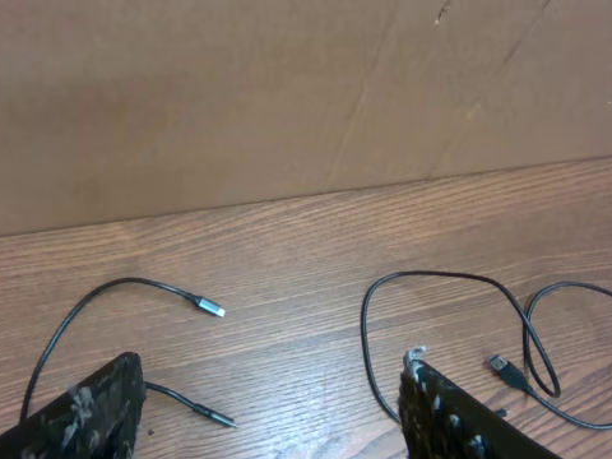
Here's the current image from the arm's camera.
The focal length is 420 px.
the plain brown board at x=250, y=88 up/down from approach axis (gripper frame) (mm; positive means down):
-27
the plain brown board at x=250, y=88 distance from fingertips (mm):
289
